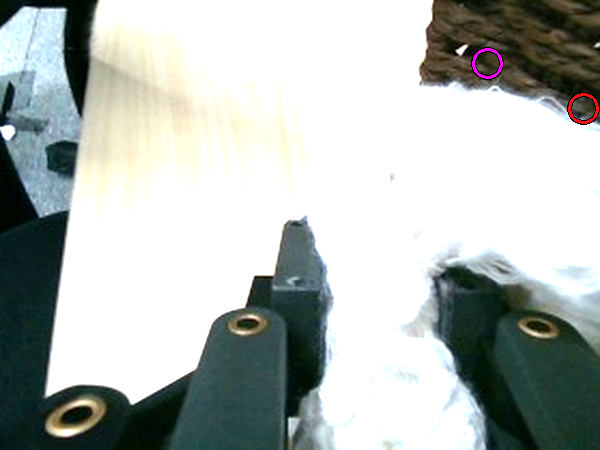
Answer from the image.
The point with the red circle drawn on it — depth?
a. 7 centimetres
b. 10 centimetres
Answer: a
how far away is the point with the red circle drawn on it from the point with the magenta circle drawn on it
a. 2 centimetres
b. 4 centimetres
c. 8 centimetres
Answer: a
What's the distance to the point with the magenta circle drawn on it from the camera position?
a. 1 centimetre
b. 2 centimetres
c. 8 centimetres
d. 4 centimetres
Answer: c
